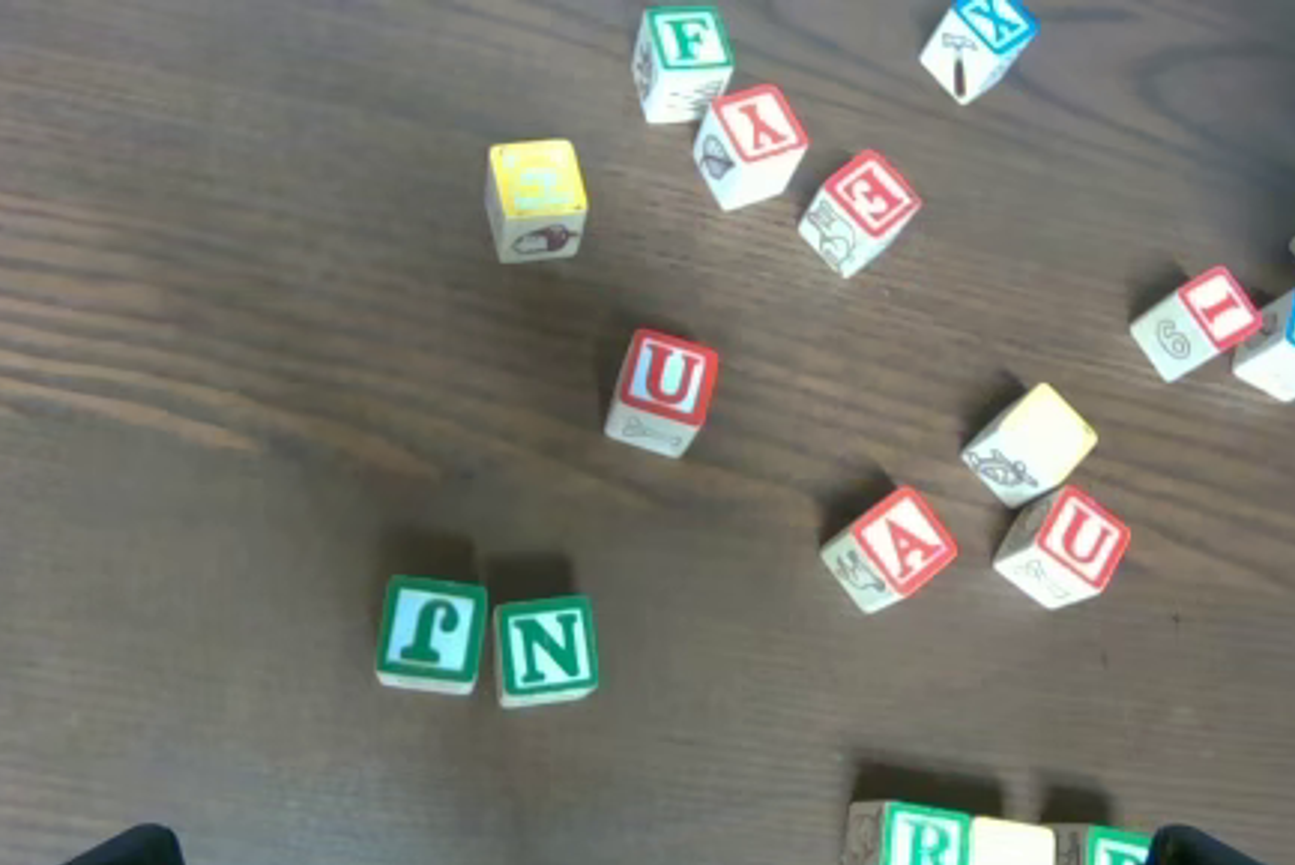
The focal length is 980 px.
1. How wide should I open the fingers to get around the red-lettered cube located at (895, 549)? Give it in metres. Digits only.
0.039
